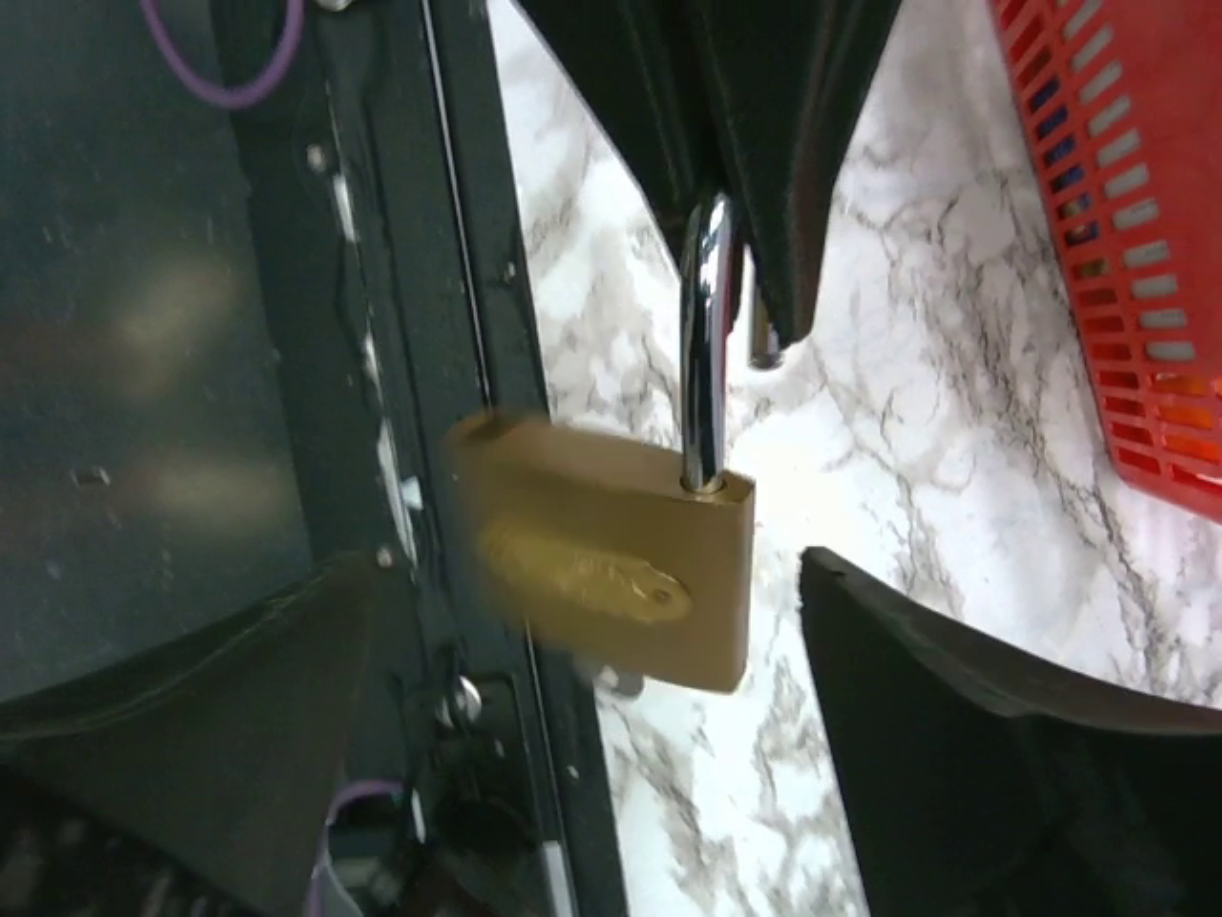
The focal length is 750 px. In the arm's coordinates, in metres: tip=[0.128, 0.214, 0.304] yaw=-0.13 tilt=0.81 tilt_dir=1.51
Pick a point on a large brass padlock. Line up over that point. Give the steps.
Large brass padlock: at (613, 539)
Going straight down, the gripper lands at: (585, 561)
Gap right in the image ≈ 0.007 m
Gap up in the image ≈ 0.007 m
Image right, in the arm's axes = (cos(yaw), sin(yaw)) = (cos(-0.13), sin(-0.13)) = (0.992, -0.130)
Image up, in the arm's axes = (-sin(yaw), cos(yaw)) = (0.130, 0.992)
Move = gap right × image right + gap up × image up = 0.007 × (0.992, -0.130) + 0.007 × (0.130, 0.992) = (0.008, 0.006) m
Goal = tip + move = (0.128, 0.214) + (0.008, 0.006) = (0.136, 0.220) m
Distance to move = √(0.008² + 0.006²) = 0.010 m
Lined up to begin with (within 0.02 m)? 0.010 < 0.02, so yes
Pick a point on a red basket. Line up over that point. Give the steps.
Red basket: at (1114, 77)
Going straight down, the gripper lands at: (585, 561)
Gap right in the image ≈ 0.204 m
Gap up in the image ≈ 0.168 m
Image right, in the arm's axes = (cos(yaw), sin(yaw)) = (cos(-0.13), sin(-0.13)) = (0.992, -0.130)
Image up, in the arm's axes = (-sin(yaw), cos(yaw)) = (0.130, 0.992)
Move = gap right × image right + gap up × image up = 0.204 × (0.992, -0.130) + 0.168 × (0.130, 0.992) = (0.224, 0.140) m
Goal = tip + move = (0.128, 0.214) + (0.224, 0.140) = (0.352, 0.354) m
Distance to move = √(0.224² + 0.140²) = 0.264 m
Lined up to begin with (within 0.02 m)? 0.264 ≥ 0.02, so no
